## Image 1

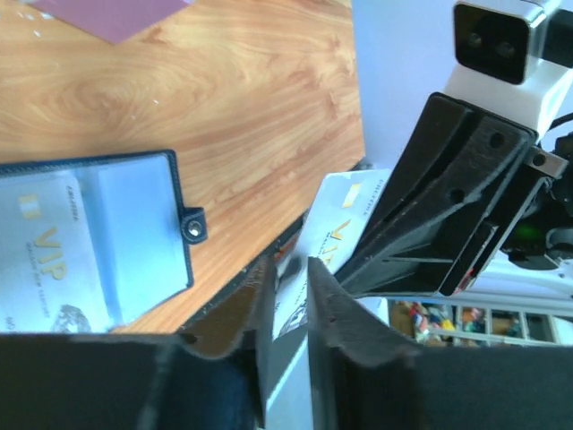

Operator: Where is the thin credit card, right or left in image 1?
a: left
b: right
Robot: a
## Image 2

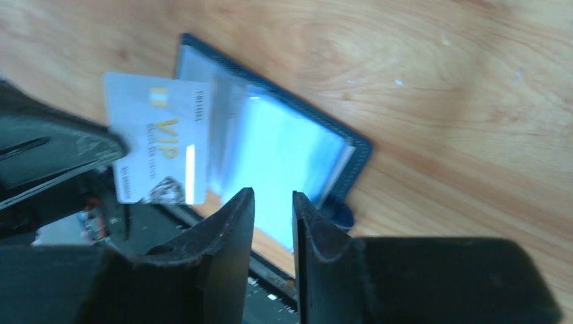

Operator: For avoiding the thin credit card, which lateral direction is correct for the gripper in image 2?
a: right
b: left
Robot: a
